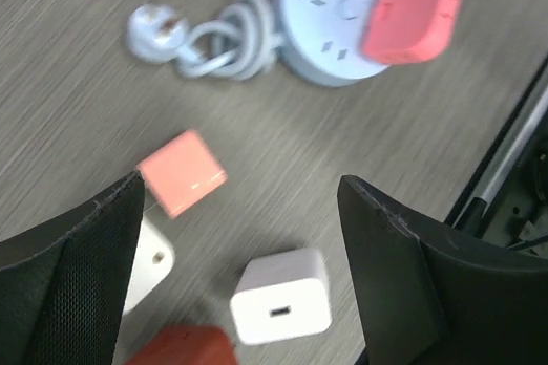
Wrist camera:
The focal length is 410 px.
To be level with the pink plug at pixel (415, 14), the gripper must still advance 13.8 cm.
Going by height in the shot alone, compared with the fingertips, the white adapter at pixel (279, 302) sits lower.
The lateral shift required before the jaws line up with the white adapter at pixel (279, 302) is 1.8 cm right.
